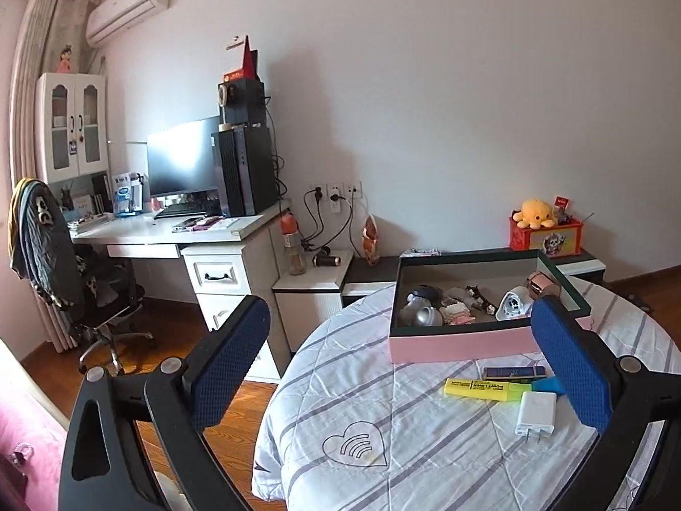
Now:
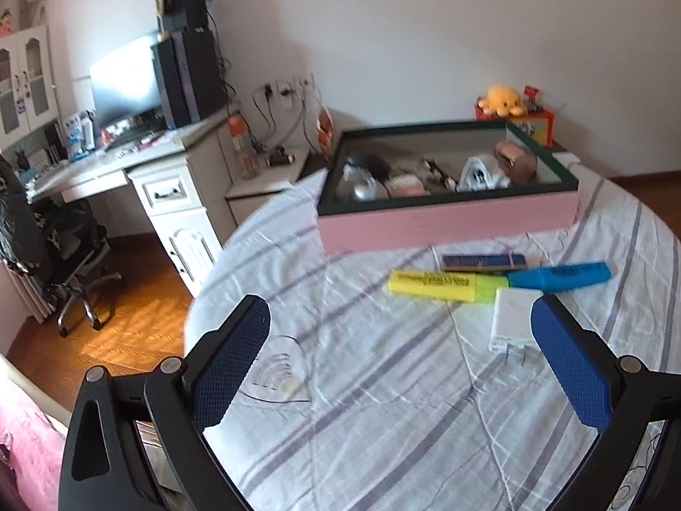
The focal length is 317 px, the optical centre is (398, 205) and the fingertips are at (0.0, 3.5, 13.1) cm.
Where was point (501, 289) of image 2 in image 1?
[526, 392]
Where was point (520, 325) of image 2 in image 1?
[538, 416]
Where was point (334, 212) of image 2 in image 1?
[402, 334]
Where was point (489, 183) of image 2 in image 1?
[521, 310]
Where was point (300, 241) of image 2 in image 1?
[370, 351]
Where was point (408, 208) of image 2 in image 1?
[459, 333]
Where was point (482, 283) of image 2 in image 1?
[513, 388]
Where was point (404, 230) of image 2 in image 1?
[455, 348]
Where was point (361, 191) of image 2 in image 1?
[422, 317]
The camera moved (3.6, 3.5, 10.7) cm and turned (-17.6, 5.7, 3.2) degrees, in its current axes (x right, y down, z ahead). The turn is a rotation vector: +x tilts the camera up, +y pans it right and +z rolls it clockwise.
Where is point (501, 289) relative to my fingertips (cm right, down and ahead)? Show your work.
Match in image 1: (526, 392)
Lens distortion: too large to triangulate
Estimated depth ≈ 23.8 cm
Right of the camera ≈ 8.3 cm
Down from the camera ≈ 6.7 cm
Offset = (right, down, depth) − fingertips = (8.3, 6.7, 23.8) − (0.0, 3.5, 13.1) = (8.3, 3.2, 10.7) cm
Between the fingers? no
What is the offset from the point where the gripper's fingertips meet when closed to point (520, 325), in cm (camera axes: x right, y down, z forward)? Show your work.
Match in image 1: (538, 416)
Lens distortion: too large to triangulate
Estimated depth ≈ 20.4 cm
Right of the camera ≈ 8.8 cm
Down from the camera ≈ 8.6 cm
Offset = (right, down, depth) − fingertips = (8.8, 8.6, 20.4) − (0.0, 3.5, 13.1) = (8.8, 5.1, 7.3) cm
Between the fingers? no
